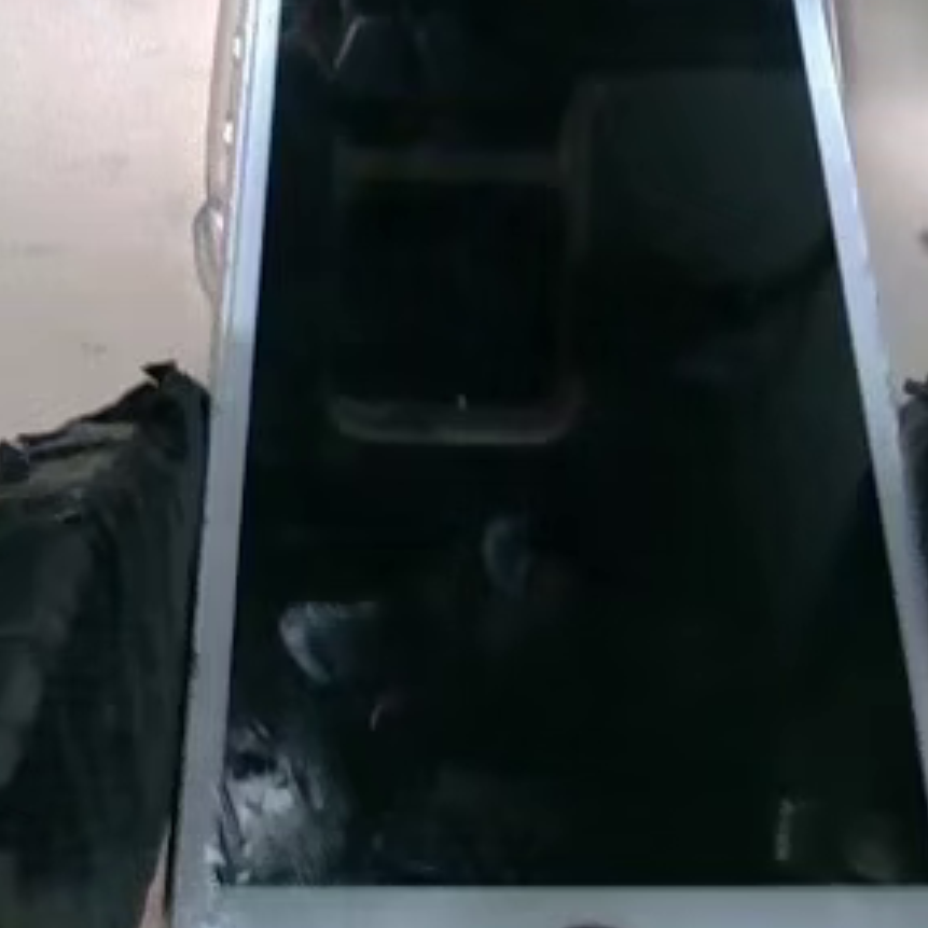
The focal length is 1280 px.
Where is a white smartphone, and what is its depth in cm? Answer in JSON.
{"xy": [577, 803], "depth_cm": 8.5}
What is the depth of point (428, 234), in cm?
10.5
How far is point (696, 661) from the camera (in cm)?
8.9
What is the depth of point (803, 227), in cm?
10.8
